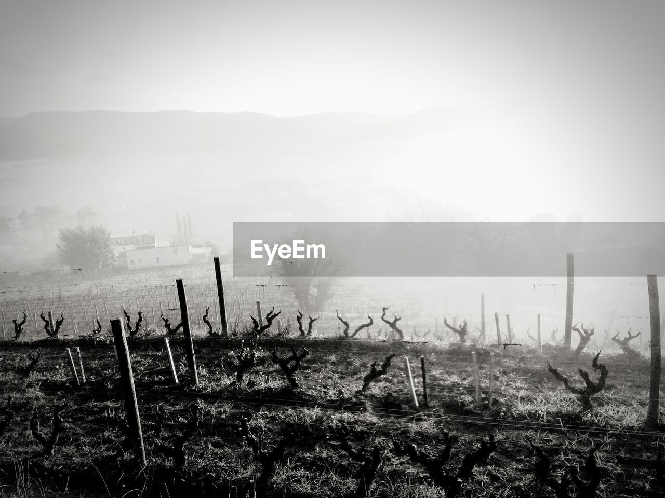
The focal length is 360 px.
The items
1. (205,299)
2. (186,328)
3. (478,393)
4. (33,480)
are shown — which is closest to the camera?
(33,480)

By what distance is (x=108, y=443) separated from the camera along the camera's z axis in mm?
7547

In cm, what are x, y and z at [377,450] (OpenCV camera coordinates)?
(71, 319, 573)

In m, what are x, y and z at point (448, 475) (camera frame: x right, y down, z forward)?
(1.70, 3.32, 5.30)

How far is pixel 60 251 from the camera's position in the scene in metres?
66.4

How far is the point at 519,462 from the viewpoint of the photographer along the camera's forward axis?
6.35 m

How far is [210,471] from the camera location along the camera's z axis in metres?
6.43

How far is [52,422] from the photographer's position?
28.3ft

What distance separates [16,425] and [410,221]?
1950 inches

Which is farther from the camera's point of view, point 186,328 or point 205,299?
point 205,299

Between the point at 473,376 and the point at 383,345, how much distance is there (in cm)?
351

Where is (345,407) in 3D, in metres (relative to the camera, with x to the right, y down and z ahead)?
(0.30, 3.71, 8.46)

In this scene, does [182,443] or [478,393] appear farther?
[478,393]

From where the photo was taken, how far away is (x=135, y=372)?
11477 mm

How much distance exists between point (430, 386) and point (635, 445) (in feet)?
13.5

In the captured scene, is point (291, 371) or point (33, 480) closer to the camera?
point (33, 480)

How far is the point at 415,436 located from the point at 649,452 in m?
4.12

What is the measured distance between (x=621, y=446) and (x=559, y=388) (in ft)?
8.26

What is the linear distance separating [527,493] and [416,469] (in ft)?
5.58

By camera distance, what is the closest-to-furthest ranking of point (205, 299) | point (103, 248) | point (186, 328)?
point (186, 328)
point (205, 299)
point (103, 248)

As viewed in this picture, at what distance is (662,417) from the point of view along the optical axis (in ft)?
25.0

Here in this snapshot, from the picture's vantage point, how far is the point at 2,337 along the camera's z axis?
21375mm

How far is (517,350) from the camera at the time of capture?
12531mm
